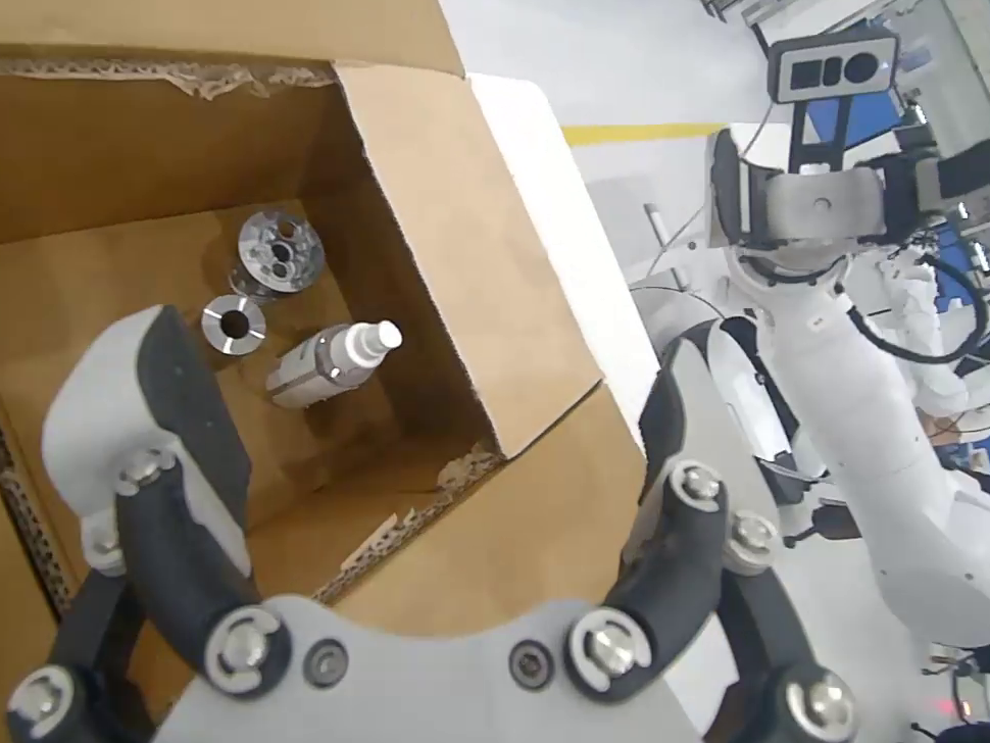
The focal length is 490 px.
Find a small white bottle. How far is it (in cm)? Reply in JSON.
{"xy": [331, 363], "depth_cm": 27.4}
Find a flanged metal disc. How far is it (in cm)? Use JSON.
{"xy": [277, 253], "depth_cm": 32.4}
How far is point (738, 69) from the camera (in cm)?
426.7
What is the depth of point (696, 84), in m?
3.442
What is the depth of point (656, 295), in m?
2.096
